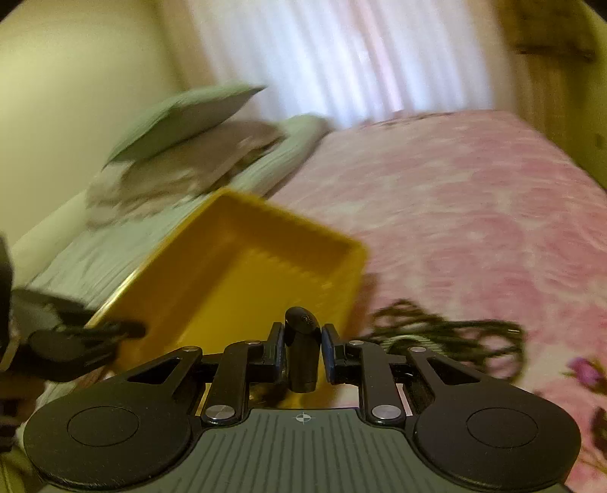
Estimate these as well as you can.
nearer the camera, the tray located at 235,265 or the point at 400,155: the tray located at 235,265
